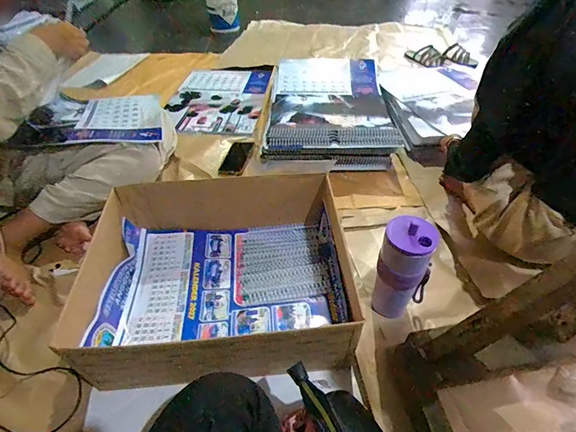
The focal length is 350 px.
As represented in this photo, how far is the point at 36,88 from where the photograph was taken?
2.538 ft

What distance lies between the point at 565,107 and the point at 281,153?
615mm

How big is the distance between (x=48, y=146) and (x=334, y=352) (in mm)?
811

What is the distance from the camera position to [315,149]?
0.96 metres

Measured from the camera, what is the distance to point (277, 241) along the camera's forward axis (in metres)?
0.81

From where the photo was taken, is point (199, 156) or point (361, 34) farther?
point (361, 34)

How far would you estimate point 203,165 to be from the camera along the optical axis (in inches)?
42.25

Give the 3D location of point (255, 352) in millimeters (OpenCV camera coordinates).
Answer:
(-49, 205, 528)

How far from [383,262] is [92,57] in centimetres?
191.4

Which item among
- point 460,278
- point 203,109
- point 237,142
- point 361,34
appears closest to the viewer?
point 460,278

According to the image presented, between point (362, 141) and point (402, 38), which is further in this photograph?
point (402, 38)

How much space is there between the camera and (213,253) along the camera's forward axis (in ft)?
2.57

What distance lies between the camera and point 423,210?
92.0cm

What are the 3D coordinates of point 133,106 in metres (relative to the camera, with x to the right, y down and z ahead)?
(-0.490, -0.347, 1.111)

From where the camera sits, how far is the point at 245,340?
0.52m

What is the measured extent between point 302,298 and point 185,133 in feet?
2.58

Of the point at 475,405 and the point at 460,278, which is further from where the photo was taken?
the point at 460,278

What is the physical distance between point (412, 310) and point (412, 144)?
56.7cm

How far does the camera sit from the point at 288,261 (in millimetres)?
766

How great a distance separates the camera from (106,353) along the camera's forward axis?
1.638ft

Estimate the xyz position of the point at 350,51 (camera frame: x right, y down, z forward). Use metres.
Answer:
(0.324, -0.857, 1.823)

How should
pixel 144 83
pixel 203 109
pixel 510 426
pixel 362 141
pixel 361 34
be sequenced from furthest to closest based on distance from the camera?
pixel 361 34
pixel 144 83
pixel 203 109
pixel 362 141
pixel 510 426

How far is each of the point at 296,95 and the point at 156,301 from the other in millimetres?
880
